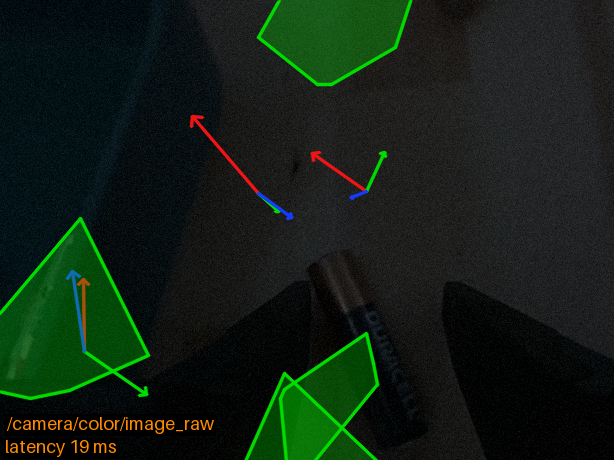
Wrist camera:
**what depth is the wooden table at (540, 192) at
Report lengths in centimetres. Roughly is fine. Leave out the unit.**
12

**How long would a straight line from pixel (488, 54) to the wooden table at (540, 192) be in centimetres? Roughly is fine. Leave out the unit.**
5

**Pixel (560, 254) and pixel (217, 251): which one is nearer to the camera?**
pixel (560, 254)

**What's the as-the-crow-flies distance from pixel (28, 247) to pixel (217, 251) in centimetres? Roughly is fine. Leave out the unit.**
7

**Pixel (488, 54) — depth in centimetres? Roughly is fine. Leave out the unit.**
13

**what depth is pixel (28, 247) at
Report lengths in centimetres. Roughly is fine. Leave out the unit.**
14

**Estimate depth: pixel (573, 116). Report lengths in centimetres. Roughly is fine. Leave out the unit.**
12

